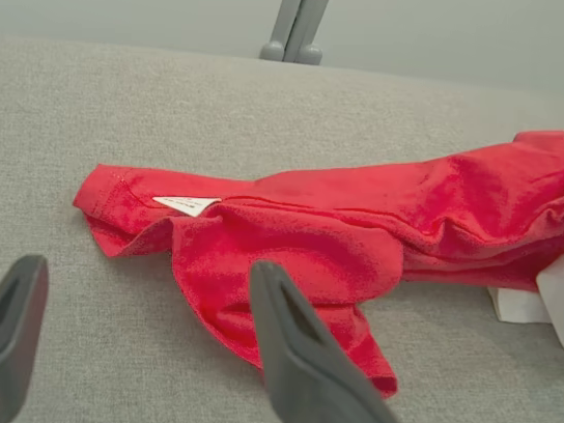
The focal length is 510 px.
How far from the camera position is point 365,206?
27.7cm

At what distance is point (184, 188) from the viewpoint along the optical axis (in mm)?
282

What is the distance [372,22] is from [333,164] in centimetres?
63.4

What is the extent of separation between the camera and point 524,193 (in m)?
0.295

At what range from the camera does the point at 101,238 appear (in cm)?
27.1

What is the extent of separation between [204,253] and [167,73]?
257 mm

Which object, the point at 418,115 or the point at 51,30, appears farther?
the point at 51,30

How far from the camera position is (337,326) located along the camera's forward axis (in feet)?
0.861

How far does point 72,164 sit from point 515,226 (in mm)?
251

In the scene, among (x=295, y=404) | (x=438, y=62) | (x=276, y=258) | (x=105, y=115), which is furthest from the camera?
(x=438, y=62)

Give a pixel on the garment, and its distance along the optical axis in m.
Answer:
[360,222], 0.267 m

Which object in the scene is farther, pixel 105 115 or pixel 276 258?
pixel 105 115

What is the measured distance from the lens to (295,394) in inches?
3.30

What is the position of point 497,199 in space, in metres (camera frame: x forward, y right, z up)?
(0.298, 0.105, 0.005)

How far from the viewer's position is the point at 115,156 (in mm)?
331

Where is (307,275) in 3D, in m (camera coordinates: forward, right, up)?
(0.256, 0.011, -0.031)

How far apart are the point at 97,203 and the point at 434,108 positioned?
36.6 cm

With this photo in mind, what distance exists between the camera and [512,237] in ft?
0.937
